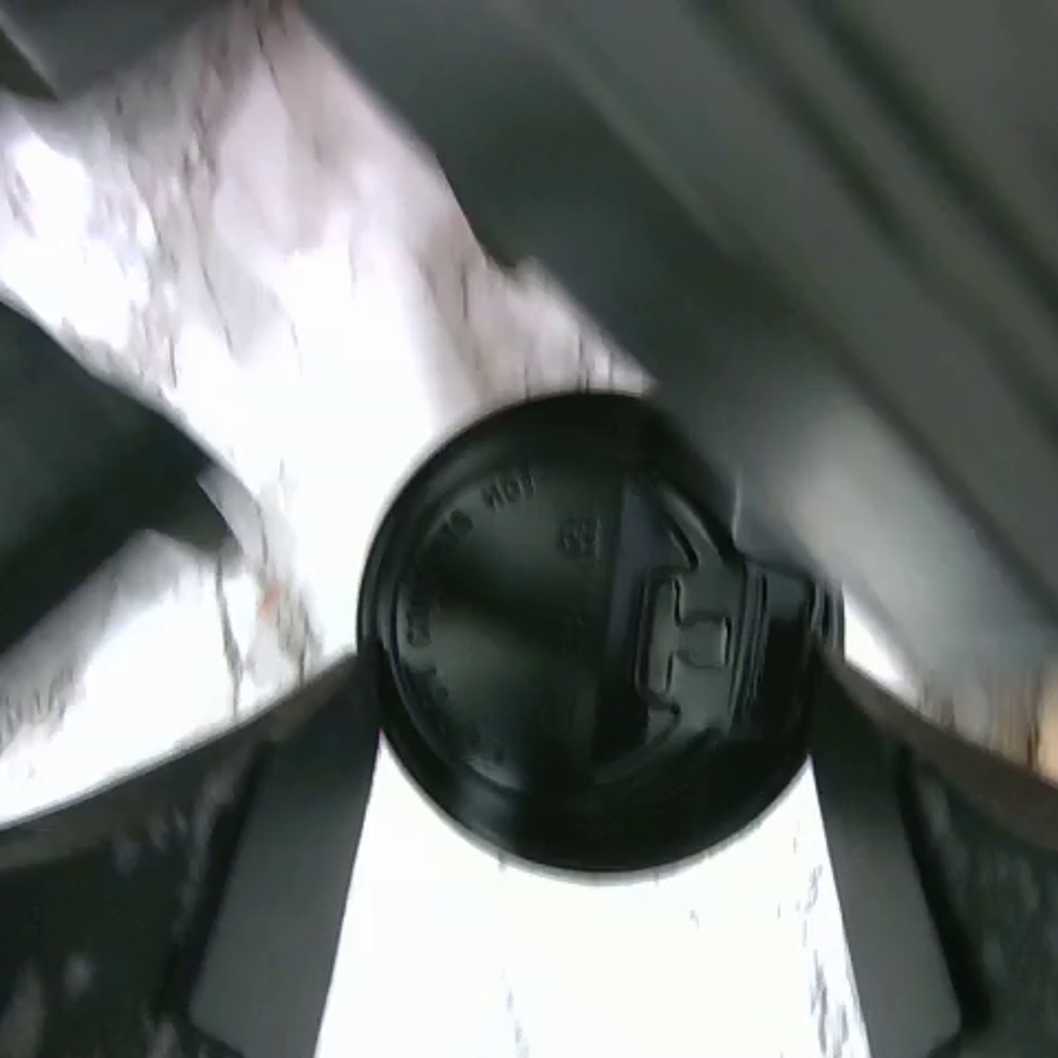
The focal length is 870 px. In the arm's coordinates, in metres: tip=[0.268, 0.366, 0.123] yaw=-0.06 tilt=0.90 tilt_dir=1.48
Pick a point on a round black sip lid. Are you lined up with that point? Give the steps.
Round black sip lid: at (589, 671)
Spot straight below the gripper: (592, 647)
Gap right in the picture ≈ 0.000 m
Gap up in the picture ≈ -0.004 m
Picture right, in the arm's axes = (cos(yaw), sin(yaw)) = (cos(-0.06), sin(-0.06)) = (0.998, -0.060)
Picture up, in the arm's axes = (-sin(yaw), cos(yaw)) = (0.060, 0.998)
Move = gap right * picture right + gap up * picture up = 0.000 * (0.998, -0.060) + (-0.004) * (0.060, 0.998) = (0.000, -0.004) m
Target = tip + move = (0.268, 0.366) + (0.000, -0.004) = (0.268, 0.362) m
Distance to move = sqrt(0.000^2 + (-0.004)^2) = 0.004 m
Lined up (within 0.02 m)? 0.004 < 0.02, so yes
